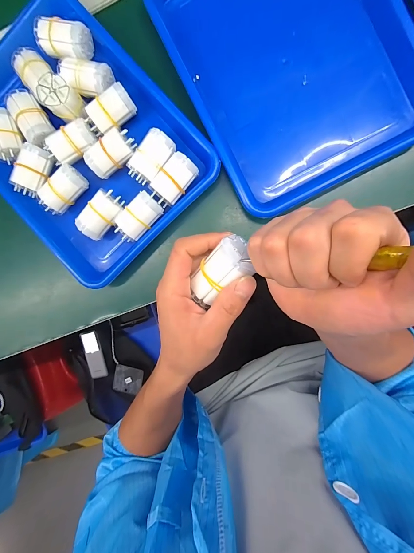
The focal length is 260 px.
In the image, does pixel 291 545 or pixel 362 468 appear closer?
pixel 291 545

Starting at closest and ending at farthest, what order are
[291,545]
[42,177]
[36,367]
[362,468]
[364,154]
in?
[291,545] → [362,468] → [364,154] → [42,177] → [36,367]

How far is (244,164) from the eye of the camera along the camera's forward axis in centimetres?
34.5

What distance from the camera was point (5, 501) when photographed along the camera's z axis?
1032mm

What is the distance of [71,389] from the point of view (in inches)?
31.99

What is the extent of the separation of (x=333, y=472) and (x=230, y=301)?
0.19m

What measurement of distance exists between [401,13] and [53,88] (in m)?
0.40

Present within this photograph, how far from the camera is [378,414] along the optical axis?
0.25 m

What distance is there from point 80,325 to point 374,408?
381 millimetres

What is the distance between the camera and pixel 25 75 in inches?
13.26

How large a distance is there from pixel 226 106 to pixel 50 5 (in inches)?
10.04

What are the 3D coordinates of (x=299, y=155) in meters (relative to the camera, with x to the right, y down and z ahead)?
(0.120, -0.156, 0.340)

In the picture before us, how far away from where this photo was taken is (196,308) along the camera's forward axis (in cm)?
22.4

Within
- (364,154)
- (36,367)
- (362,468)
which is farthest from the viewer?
(36,367)

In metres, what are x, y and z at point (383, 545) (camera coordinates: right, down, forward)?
(0.119, 0.181, 0.177)

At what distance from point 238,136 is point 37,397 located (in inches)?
30.19

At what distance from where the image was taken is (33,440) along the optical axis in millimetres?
711

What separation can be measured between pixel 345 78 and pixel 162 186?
258mm

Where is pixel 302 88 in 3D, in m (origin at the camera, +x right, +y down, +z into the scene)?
(0.120, -0.236, 0.330)

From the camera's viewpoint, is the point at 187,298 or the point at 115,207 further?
the point at 115,207

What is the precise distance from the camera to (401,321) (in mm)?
145

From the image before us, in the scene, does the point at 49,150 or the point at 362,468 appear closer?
the point at 362,468

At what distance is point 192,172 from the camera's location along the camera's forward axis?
324 millimetres
